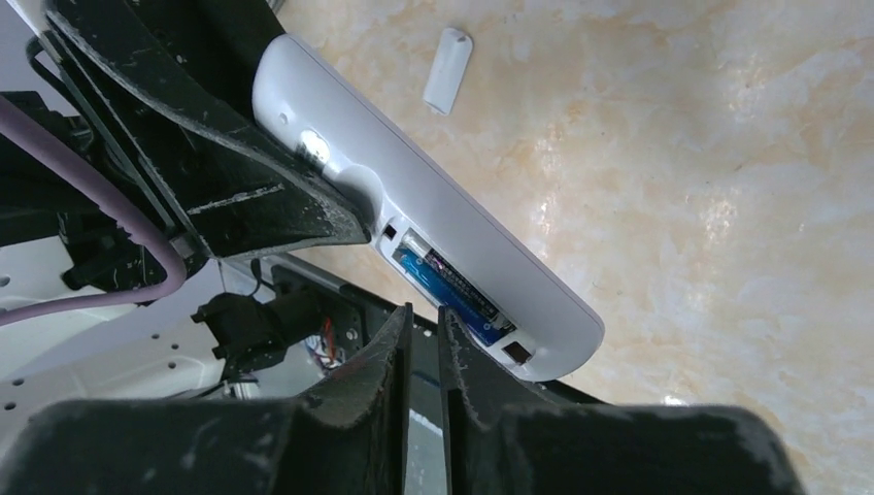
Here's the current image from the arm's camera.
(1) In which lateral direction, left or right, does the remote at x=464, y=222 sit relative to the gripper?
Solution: right
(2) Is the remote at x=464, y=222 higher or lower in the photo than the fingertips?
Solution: higher
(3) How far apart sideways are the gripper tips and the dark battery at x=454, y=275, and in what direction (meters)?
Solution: right by 0.009
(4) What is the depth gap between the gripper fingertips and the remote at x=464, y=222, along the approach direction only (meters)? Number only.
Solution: 0.012
